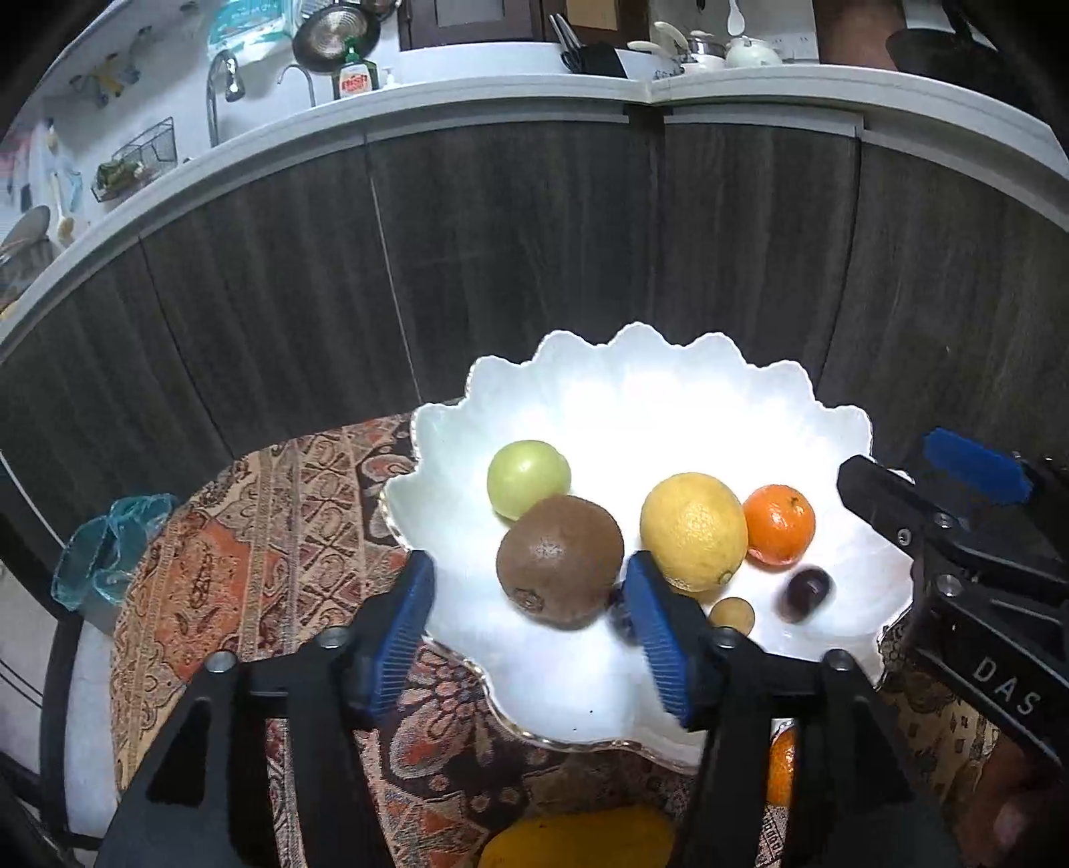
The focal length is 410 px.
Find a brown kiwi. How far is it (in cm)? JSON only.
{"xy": [560, 561], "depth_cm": 16.9}
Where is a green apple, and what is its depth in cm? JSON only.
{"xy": [528, 477], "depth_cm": 21.3}
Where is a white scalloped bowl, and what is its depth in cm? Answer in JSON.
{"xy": [641, 414], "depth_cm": 29.1}
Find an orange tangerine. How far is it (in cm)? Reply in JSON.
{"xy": [780, 525], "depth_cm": 18.2}
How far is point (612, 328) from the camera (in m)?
0.707
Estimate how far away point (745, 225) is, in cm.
40.1
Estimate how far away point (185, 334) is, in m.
0.475
